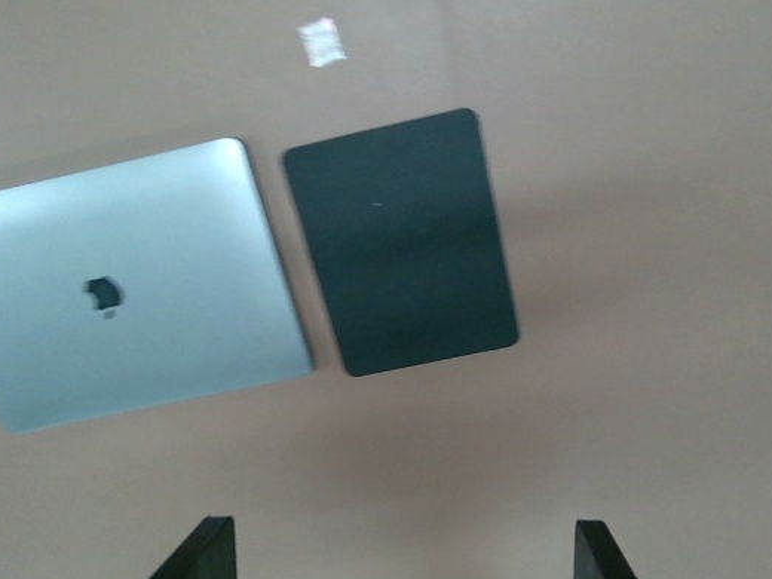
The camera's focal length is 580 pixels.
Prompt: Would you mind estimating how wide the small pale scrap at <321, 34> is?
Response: 29 mm

